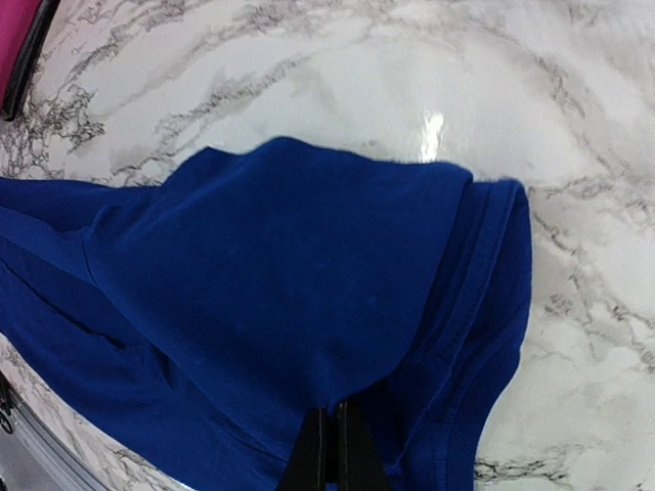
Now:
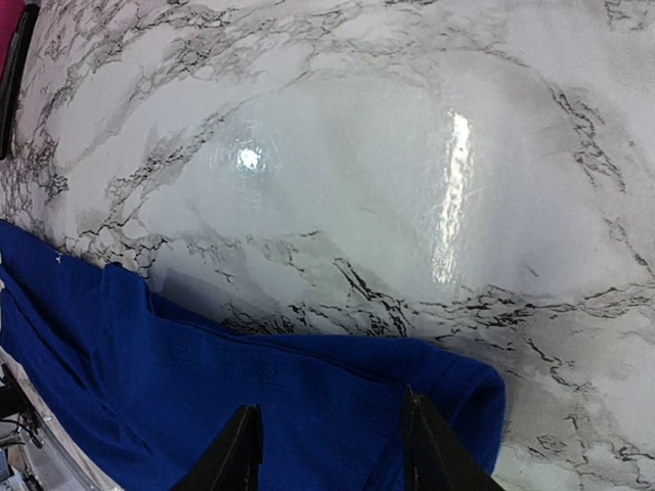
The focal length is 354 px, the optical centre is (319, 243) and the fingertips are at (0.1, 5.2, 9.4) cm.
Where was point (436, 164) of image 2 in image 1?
[461, 97]
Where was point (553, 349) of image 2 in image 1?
[551, 221]
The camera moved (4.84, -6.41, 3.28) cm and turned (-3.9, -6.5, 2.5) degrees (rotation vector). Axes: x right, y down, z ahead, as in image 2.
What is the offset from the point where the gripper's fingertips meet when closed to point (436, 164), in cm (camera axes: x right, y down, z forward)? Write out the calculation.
Match in image 1: (461, 97)
Lens distortion: too large to triangulate
Depth by eye ≈ 11.8 cm
Right of the camera ≈ 4.1 cm
Down from the camera ≈ -2.8 cm
Offset = (right, down, depth) - fingertips = (4.1, -2.8, 11.8) - (0.1, 5.2, 9.4) = (4.0, -8.0, 2.4) cm
Would closing now pinch that exact spot? no
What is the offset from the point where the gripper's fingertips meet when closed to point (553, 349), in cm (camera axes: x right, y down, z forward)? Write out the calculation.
Match in image 1: (551, 221)
Lens distortion: too large to triangulate
Depth by eye ≈ 10.2 cm
Right of the camera ≈ 8.3 cm
Down from the camera ≈ 3.7 cm
Offset = (right, down, depth) - fingertips = (8.3, 3.7, 10.2) - (0.1, 5.2, 9.4) = (8.2, -1.5, 0.8) cm
Would closing now pinch that exact spot? no
